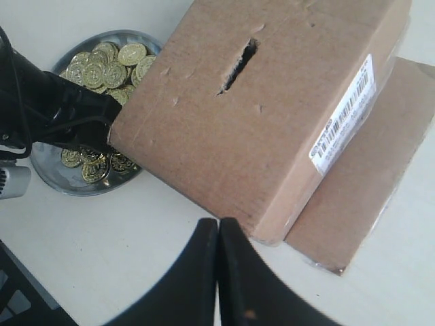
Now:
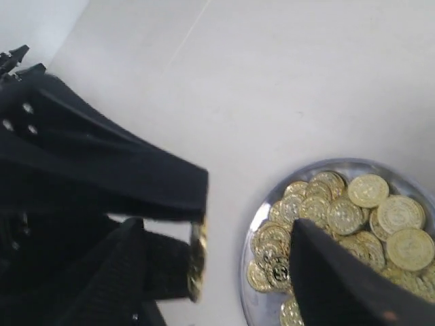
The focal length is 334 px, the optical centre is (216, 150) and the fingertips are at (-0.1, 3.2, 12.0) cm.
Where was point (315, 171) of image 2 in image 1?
[96, 42]
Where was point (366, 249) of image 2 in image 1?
[126, 96]
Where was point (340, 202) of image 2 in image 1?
[112, 64]
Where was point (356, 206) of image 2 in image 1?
[123, 65]
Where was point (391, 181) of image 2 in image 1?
[148, 46]
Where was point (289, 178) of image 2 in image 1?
[75, 49]
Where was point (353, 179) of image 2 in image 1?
[122, 47]
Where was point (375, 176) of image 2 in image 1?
[138, 44]
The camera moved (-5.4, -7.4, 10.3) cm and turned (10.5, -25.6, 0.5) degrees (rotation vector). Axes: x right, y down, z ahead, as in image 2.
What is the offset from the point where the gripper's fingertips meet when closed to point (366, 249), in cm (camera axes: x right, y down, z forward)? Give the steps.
Same point in image 1: (126, 96)
Lens distortion: small
With the camera's turn undone = (126, 96) rotated by (-10.5, 25.6, -0.5) degrees = (278, 159)
Parallax in y = 159 - 249 = -90 px
Pixels from centre = 159 - 150 = 9 px
Depth = (focal length * move down - pixels from centre * move ahead) / parallax = (334 * (-7.4) - 9 * 10.3) / (-90) = (-2471.6 - 92.7) / (-90) = -2564.3 / (-90) = 28.5 cm
Right of the camera ≈ 12.6 cm
Down from the camera ≈ 8.3 cm
Offset = (right, down, depth) - fingertips = (12.6, 8.3, 28.5) - (-0.1, 3.2, 12.0) = (12.7, 5.1, 16.5) cm
Would closing now pinch that exact spot? no
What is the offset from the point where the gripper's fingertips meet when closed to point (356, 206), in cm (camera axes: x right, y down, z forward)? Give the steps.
Same point in image 1: (123, 65)
Lens distortion: small
With the camera's turn undone = (123, 65) rotated by (-10.5, 25.6, -0.5) degrees = (276, 130)
Parallax in x = 276 - 356 = -80 px
Pixels from centre = 276 - 216 = 60 px
Depth = (focal length * move right - pixels from centre * move ahead) / parallax = (334 * (-5.4) - 60 * 10.3) / (-80) = (-1803.6 - 618) / (-80) = -2421.6 / (-80) = 30.3 cm
Right of the camera ≈ 12.5 cm
Down from the camera ≈ 5.0 cm
Offset = (right, down, depth) - fingertips = (12.5, 5.0, 30.3) - (-0.1, 3.2, 12.0) = (12.6, 1.8, 18.3) cm
Would closing now pinch that exact spot? no
